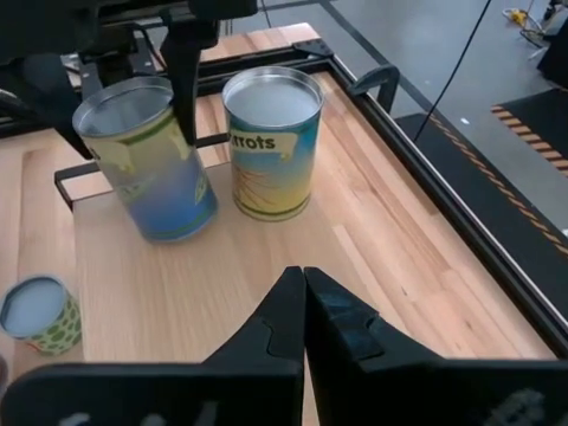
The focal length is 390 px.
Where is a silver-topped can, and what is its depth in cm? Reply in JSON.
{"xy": [273, 96], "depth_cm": 25.8}
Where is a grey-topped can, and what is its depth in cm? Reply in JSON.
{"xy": [37, 309], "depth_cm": 36.4}
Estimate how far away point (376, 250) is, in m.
0.472
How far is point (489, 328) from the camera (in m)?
0.412
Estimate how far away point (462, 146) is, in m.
1.828
